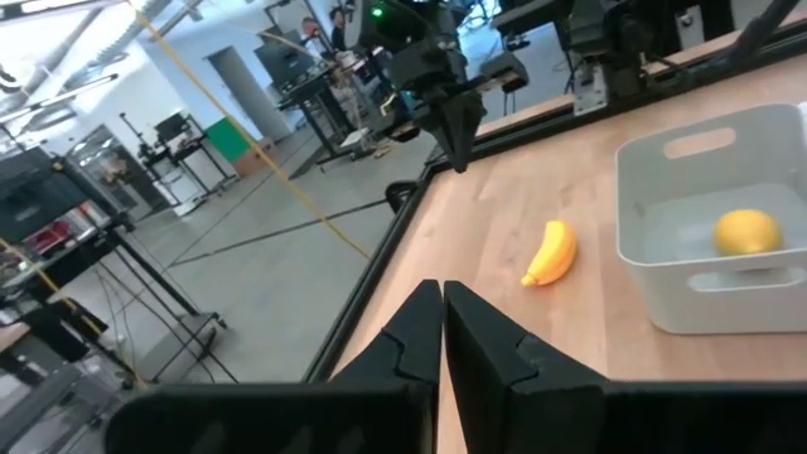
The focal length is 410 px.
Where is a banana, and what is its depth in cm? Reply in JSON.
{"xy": [552, 260], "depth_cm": 41.4}
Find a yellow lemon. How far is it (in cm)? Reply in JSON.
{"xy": [747, 228], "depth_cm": 31.4}
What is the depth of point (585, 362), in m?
0.332
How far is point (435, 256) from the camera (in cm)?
57.2
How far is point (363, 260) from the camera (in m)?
2.483
